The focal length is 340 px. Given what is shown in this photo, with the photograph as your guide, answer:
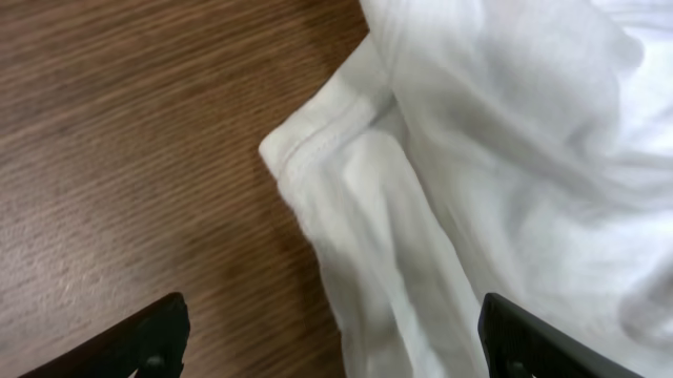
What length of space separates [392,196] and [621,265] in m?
0.109

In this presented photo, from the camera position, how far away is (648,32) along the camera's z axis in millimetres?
151

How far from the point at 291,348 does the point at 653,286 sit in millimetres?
160

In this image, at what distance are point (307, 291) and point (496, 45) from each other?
119 millimetres

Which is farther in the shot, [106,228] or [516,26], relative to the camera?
[516,26]

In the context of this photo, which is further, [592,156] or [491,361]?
[592,156]

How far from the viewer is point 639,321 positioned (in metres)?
0.148

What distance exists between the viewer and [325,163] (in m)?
0.123

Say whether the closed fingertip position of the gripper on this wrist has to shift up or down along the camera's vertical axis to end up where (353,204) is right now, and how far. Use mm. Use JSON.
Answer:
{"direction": "up", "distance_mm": 29}

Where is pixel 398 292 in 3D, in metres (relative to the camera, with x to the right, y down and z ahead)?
(0.022, 0.038, 0.126)

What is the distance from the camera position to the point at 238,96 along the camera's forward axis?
0.382 feet

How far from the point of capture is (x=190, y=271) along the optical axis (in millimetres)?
112

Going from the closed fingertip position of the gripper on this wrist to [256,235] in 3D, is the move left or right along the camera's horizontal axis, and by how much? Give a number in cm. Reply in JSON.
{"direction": "left", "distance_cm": 2.7}

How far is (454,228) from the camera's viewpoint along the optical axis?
0.430 feet

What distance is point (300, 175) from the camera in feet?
0.396

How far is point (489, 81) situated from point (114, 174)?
0.452 feet

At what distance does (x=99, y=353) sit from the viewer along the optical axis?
62 millimetres

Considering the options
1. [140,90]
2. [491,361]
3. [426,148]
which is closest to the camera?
[491,361]

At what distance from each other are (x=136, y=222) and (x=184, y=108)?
4.0cm

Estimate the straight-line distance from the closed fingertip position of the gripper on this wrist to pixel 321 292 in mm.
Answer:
28

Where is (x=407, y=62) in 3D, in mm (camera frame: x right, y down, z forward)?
(26, -47, 126)

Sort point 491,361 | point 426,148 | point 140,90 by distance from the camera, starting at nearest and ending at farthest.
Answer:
point 491,361 < point 140,90 < point 426,148

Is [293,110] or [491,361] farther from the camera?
[293,110]

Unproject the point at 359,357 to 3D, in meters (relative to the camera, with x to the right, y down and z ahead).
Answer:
(0.008, 0.061, 0.123)

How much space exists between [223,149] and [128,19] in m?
0.051

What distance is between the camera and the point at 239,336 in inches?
4.56

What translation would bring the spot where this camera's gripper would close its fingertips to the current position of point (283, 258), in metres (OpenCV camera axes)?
(-0.018, -0.010, 0.024)
